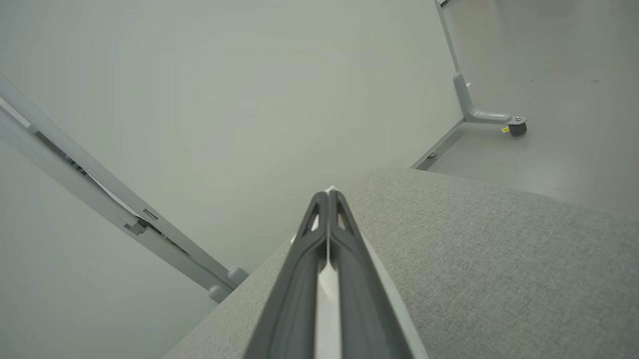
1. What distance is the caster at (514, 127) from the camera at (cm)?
79.2 cm
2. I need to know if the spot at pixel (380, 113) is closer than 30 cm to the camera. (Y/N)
N
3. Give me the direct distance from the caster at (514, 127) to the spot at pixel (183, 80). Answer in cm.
96.4 cm
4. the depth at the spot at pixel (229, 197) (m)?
0.592 m
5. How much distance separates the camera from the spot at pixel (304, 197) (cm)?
68.0 cm
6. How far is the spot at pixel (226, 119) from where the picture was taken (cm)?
54.7 cm
